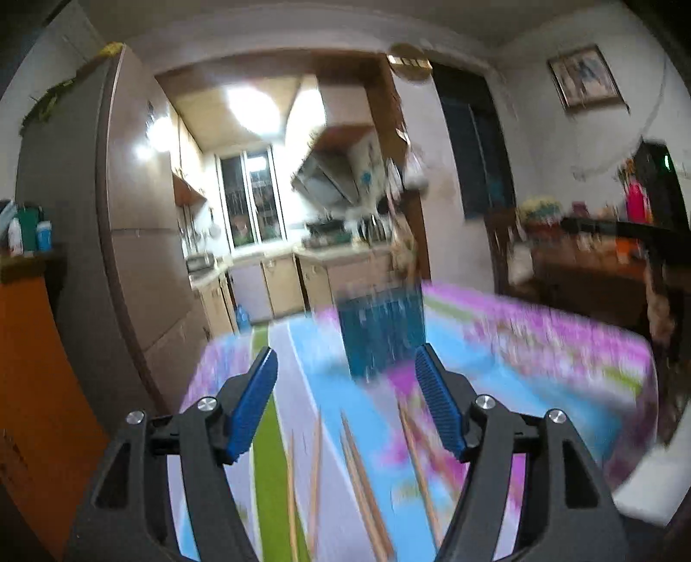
is there a big brown fridge here
Yes
Point to any table, then give the depth in m.
[540, 346], 0.38 m
Where in the image can you see a blue holder?
[382, 333]
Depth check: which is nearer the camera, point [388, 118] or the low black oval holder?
I don't see any low black oval holder in this image.
